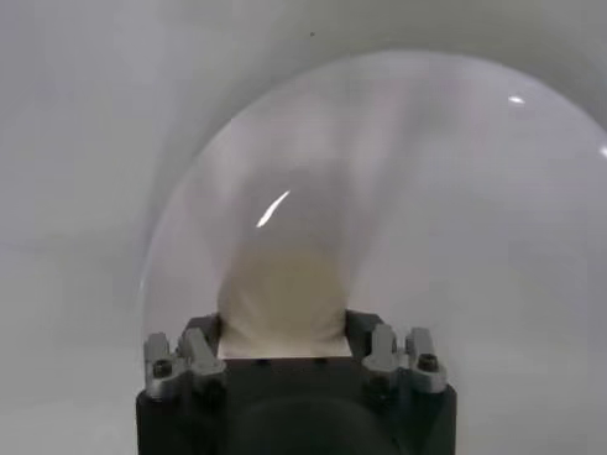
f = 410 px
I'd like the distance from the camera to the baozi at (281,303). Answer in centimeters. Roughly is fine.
I'd estimate 22 centimeters.
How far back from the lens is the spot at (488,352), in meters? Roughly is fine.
Looks like 0.27 meters.
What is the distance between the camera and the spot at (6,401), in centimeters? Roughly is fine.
The camera is 25 centimeters from the spot at (6,401).
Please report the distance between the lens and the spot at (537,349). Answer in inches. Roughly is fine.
It's about 11 inches away.
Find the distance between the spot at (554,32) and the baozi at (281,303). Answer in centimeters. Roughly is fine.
Around 24 centimeters, point to point.
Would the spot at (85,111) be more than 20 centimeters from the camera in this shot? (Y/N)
Y
